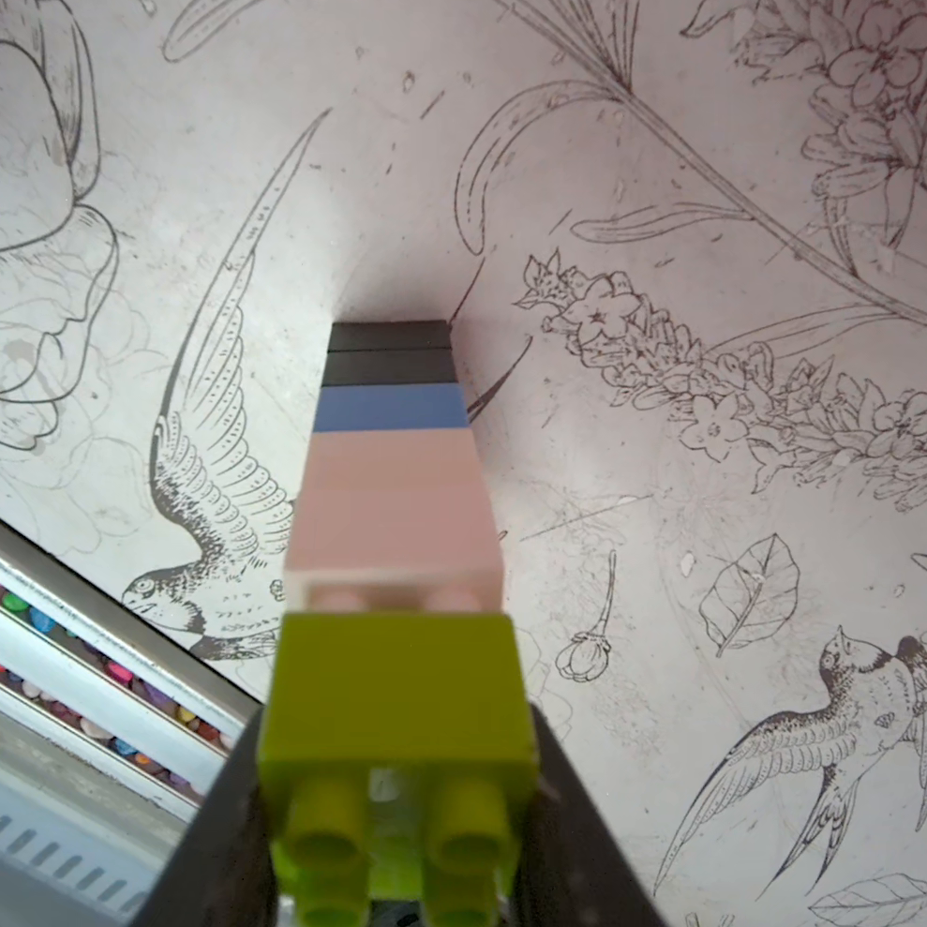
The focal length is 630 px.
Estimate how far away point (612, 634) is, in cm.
22.2
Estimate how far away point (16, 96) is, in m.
0.152
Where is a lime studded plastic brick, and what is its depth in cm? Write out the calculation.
Location: (400, 763)
Opposite edges: (258, 772), (535, 778)
Span in the image = √((535 − 258)² + (778 − 772)²) = 277 px
Physical span ≈ 2.9 cm
Depth = focal length × physical span ÷ span in the image = 630 × 2.9 ÷ 277 = 6.6 cm
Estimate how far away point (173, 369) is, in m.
0.180
